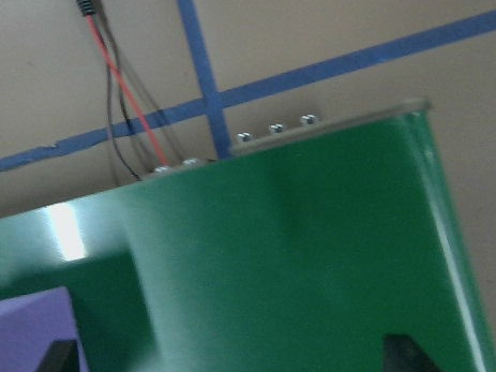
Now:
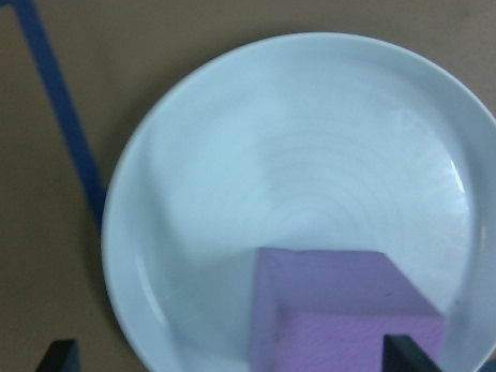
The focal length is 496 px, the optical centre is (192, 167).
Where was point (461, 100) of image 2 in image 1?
out of view
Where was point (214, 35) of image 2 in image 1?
out of view
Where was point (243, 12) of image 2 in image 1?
out of view
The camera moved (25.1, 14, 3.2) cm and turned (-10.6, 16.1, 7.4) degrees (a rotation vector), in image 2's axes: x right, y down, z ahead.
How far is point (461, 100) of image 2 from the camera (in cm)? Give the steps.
Same point in image 1: out of view, so can't triangulate
Estimated depth ≈ 23.9 cm
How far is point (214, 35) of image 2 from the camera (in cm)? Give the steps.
Same point in image 1: out of view, so can't triangulate
Estimated depth ≈ 24.8 cm
